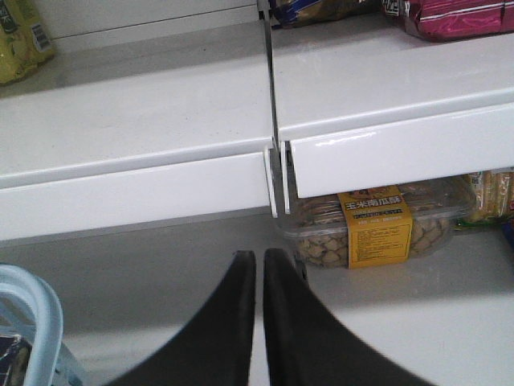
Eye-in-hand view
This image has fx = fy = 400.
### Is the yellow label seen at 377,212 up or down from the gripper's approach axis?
down

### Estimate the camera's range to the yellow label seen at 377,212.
0.453m

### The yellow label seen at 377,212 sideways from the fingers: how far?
0.141m to the right

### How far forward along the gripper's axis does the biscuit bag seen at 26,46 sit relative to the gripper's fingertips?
0.357m

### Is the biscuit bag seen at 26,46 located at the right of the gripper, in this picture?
nope

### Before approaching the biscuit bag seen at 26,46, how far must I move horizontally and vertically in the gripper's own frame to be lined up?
0.243m to the left and 0.049m up

